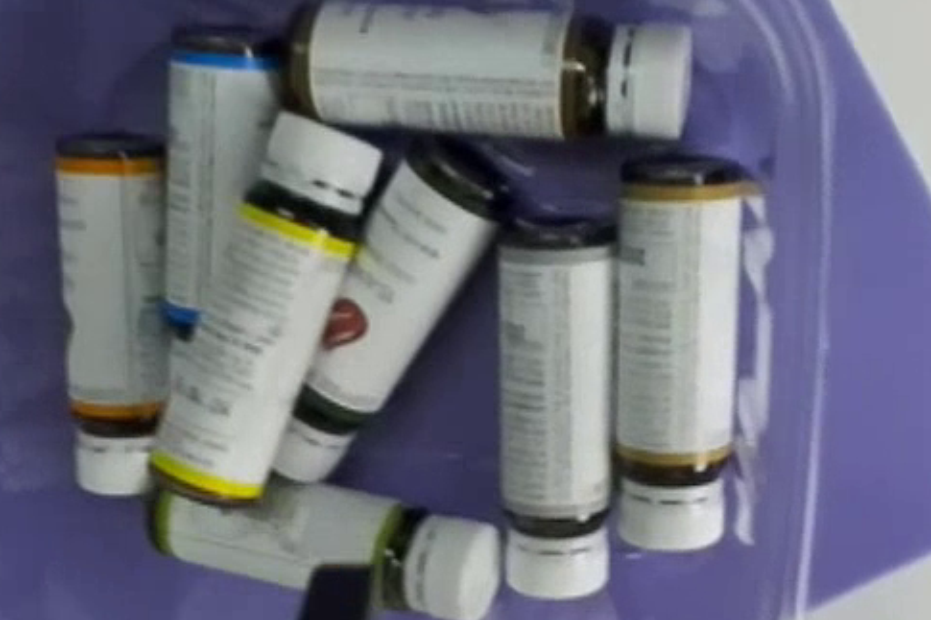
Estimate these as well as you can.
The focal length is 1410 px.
the vial at (540, 75) width, estimated (cm):
2
approx. length of the vial at (540, 75) (cm):
8
the vial at (540, 75) distance from viewpoint (cm):
27
the lid at (651, 47) depth value (cm):
27
